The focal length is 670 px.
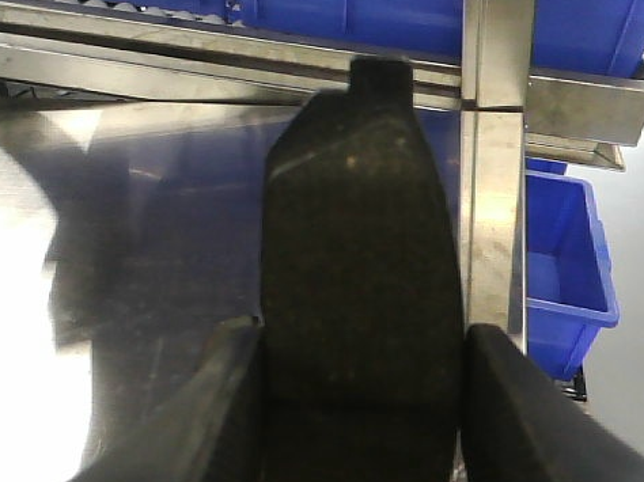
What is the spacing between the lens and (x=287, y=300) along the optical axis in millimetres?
112

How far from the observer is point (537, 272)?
4.306 feet

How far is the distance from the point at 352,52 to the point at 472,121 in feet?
0.498

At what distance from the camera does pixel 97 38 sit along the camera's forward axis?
75.4cm

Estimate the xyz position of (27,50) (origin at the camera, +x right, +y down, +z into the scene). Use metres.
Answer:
(-0.311, -0.203, 0.728)

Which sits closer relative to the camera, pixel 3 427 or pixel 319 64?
pixel 3 427

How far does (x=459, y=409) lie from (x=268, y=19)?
2.298 feet

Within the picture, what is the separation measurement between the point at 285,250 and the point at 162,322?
386 mm

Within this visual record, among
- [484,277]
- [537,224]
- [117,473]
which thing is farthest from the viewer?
[537,224]

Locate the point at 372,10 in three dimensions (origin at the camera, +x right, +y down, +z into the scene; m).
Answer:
(0.056, -0.253, 0.721)

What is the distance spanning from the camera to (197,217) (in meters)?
0.566

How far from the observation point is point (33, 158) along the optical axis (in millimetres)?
664

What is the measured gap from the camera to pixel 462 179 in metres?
0.575

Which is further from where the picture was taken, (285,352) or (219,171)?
(219,171)

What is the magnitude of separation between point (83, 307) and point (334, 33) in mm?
419

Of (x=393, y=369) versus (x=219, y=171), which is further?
(x=219, y=171)

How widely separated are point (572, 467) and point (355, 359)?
4.5 cm

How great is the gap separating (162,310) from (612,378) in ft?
3.807

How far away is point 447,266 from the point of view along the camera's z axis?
10.8 centimetres

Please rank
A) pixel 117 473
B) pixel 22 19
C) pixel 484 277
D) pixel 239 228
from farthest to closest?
pixel 22 19 > pixel 239 228 > pixel 484 277 > pixel 117 473

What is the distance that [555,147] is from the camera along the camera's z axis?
0.764 meters

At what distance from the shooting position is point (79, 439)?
41.3cm

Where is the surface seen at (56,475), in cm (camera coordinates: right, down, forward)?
(-14.8, 13.1, 39.6)
